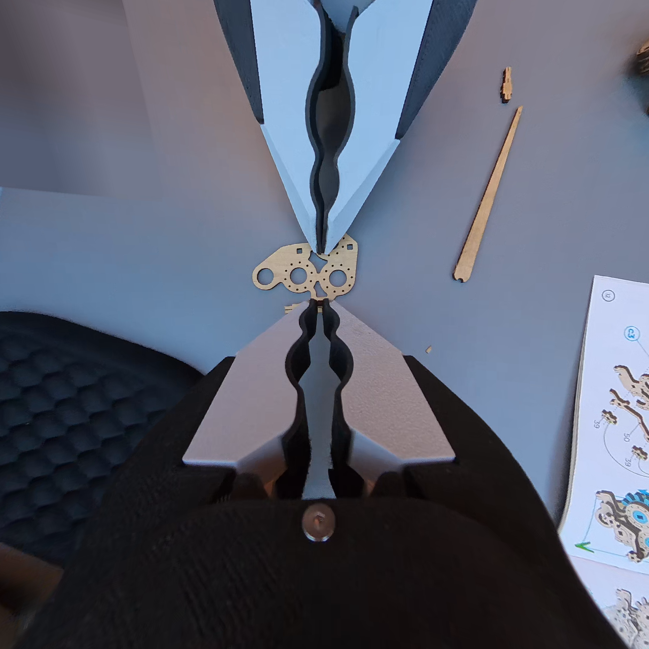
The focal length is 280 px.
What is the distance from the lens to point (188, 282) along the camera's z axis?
0.173 meters

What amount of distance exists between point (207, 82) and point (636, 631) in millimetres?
392

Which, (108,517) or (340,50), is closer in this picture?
(108,517)

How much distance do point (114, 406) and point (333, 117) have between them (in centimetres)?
21.0

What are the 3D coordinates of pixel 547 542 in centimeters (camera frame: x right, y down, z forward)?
(4.0, 4.0, 5.0)

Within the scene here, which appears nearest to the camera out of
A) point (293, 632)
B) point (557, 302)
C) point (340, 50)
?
point (293, 632)

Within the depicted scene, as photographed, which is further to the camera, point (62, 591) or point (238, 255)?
point (238, 255)

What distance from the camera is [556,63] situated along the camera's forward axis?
0.535ft

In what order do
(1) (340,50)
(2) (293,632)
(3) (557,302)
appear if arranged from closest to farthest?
(2) (293,632)
(1) (340,50)
(3) (557,302)

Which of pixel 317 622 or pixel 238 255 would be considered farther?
pixel 238 255

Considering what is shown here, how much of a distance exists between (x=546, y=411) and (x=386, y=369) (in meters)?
0.128

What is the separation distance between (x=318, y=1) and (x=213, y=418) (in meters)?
0.163

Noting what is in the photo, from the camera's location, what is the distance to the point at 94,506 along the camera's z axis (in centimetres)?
15.2

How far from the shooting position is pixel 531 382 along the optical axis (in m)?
0.157

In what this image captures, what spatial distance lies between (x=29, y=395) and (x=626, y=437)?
0.327m

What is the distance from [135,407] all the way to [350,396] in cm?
13.5

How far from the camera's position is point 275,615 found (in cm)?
4.0

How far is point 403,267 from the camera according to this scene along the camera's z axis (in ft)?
0.540

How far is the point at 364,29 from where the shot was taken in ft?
0.323

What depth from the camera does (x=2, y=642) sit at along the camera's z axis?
16.1 cm

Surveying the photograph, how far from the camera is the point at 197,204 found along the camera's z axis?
17.5 cm

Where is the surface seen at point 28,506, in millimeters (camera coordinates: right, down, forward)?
(-164, 102, 154)

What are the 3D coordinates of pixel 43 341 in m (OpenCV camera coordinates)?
(-0.157, 0.010, 0.156)
